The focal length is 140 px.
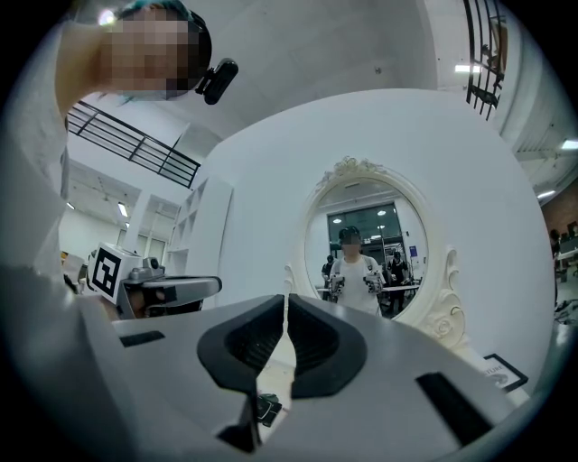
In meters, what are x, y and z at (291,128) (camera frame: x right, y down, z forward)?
(0.014, -0.804, 0.956)

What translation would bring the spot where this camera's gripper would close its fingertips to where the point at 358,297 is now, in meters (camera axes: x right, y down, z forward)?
(0.254, 0.193, 0.317)

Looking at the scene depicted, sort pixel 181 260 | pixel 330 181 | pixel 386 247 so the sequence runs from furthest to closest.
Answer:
pixel 181 260 > pixel 330 181 > pixel 386 247

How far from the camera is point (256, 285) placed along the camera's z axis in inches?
27.16

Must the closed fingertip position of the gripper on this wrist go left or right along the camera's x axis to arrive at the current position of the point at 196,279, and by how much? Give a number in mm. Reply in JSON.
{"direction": "left", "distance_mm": 116}

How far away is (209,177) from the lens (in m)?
1.035

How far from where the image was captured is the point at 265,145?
1091mm

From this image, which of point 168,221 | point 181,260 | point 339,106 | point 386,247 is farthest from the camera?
point 168,221

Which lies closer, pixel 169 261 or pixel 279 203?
pixel 279 203

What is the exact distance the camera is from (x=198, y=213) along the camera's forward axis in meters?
0.918

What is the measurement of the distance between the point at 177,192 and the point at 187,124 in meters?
2.505

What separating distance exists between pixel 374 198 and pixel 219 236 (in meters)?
1.072

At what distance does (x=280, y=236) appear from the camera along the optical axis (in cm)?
68.7

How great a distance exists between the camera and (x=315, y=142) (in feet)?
2.425

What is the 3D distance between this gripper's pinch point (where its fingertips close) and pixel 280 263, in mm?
548

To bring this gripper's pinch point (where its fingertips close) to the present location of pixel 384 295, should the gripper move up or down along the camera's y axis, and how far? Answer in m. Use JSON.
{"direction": "down", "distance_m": 0.174}

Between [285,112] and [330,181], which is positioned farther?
[285,112]

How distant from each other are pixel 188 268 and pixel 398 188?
4.051 feet

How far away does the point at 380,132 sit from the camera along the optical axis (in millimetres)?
503

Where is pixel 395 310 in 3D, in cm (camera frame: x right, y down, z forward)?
(34.5, 27.1, 33.9)

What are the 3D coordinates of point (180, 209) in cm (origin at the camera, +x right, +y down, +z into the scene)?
(-135.8, -22.9, 142.4)

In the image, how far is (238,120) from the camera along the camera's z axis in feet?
11.469

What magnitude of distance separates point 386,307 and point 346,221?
354 millimetres

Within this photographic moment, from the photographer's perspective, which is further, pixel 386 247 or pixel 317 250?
pixel 317 250

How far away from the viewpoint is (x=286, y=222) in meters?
0.689

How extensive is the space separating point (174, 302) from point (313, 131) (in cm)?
102.7

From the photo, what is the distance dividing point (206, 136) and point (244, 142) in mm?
3298
